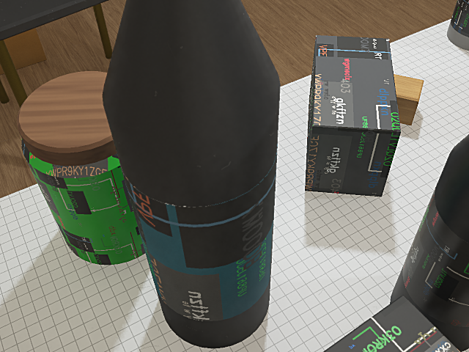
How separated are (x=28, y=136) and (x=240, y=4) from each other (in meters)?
0.165

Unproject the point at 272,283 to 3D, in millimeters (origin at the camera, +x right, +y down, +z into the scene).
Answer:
(27, 76, 365)

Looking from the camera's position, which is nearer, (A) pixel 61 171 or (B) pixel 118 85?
(B) pixel 118 85

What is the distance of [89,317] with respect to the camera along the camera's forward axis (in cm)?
35.1

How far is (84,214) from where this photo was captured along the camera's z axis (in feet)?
1.071

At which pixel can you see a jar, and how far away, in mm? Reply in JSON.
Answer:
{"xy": [80, 168], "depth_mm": 300}

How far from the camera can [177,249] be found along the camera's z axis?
0.250 m

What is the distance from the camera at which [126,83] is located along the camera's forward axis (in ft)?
0.634

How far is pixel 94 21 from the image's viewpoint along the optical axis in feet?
6.431

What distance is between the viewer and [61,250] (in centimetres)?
38.8

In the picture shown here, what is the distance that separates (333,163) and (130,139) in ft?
0.727

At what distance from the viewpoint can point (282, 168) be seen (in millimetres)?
437

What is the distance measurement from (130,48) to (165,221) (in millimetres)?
82

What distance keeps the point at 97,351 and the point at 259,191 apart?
0.179m

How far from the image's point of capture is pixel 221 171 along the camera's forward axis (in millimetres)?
208

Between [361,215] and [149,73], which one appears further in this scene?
[361,215]

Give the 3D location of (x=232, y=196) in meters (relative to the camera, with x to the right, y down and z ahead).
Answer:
(-0.001, 0.009, 0.223)

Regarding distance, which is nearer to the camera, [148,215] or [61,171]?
[148,215]
